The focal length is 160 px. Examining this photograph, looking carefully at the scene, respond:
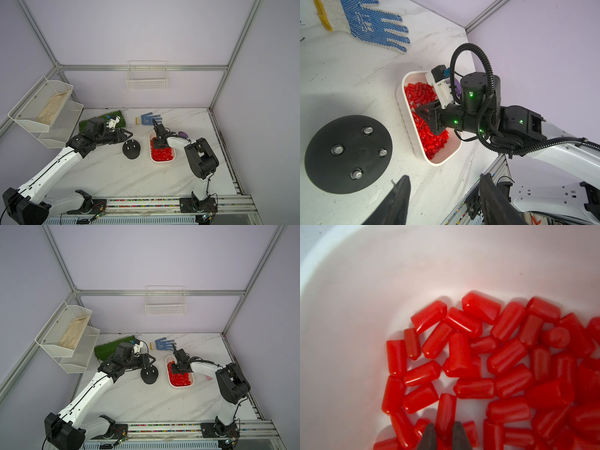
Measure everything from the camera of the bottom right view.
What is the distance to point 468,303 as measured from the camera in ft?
0.323

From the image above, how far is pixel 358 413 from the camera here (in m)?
0.089

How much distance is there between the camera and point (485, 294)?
10.1 centimetres

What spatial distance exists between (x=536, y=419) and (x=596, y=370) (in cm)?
3.8

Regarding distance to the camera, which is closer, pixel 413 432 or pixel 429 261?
pixel 429 261

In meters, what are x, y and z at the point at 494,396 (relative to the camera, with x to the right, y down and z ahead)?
(0.027, 0.035, 0.101)

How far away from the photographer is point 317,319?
5.8 cm

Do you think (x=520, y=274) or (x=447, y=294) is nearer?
(x=520, y=274)

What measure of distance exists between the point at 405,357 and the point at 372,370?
2.2 centimetres

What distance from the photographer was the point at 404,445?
10.2 cm

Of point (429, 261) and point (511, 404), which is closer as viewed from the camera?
point (429, 261)

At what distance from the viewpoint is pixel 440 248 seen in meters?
0.064

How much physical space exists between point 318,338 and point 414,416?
0.074m

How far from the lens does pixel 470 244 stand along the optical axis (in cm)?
6.1

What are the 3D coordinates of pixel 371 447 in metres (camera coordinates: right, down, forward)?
(-0.053, 0.068, 0.104)

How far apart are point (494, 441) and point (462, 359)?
0.166ft

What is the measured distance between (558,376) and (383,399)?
110 mm

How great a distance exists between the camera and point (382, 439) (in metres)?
0.109

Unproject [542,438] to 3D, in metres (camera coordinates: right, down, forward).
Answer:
(0.053, 0.054, 0.095)

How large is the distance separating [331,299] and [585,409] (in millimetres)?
128

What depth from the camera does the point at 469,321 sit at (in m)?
0.098
